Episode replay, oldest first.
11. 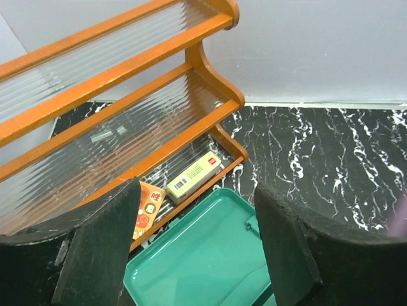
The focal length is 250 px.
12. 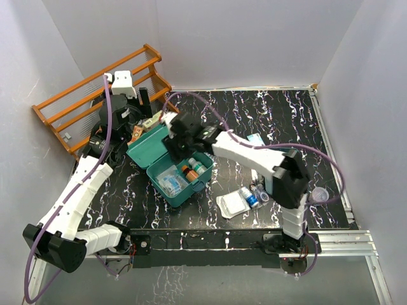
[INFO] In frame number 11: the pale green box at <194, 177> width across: 4.4 cm
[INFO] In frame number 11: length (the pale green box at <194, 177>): 11.9 cm
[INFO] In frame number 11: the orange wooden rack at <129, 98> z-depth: 43.1 cm
